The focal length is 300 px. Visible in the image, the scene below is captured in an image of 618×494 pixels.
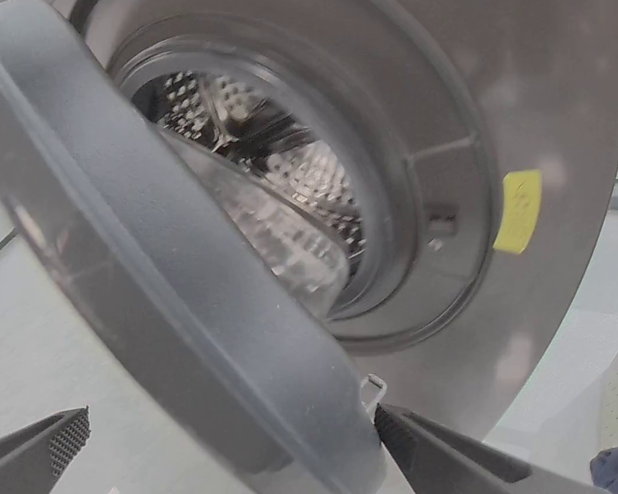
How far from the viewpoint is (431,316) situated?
10.41 inches

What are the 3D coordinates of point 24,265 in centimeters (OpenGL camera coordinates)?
(-215.2, -12.5, -168.4)

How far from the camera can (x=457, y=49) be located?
0.123 metres

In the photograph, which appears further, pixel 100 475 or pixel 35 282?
pixel 35 282

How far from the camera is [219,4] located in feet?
0.480

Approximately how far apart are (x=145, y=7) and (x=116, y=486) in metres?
0.847

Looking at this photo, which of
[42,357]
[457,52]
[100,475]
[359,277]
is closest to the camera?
[457,52]

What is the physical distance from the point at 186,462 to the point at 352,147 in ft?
2.199

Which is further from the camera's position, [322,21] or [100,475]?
[100,475]

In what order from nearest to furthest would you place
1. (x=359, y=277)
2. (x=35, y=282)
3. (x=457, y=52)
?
(x=457, y=52) → (x=359, y=277) → (x=35, y=282)

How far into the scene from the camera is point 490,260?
196 mm

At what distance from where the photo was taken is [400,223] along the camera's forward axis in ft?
0.715

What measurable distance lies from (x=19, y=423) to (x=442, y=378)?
1.233m

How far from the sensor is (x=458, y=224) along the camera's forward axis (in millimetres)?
194

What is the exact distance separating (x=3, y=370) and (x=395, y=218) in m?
1.620

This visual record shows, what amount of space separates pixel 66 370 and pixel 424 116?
47.16 inches

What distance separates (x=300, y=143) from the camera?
1.859 feet

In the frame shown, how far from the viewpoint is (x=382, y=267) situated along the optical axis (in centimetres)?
25.5

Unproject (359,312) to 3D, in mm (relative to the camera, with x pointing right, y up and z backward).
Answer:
(53, -66, -315)

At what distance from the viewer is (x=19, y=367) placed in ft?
2.764

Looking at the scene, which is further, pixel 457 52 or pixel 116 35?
pixel 116 35

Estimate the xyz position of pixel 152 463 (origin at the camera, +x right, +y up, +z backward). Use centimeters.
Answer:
(-32.2, -49.1, -52.4)

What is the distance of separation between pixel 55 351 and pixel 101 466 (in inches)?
24.19
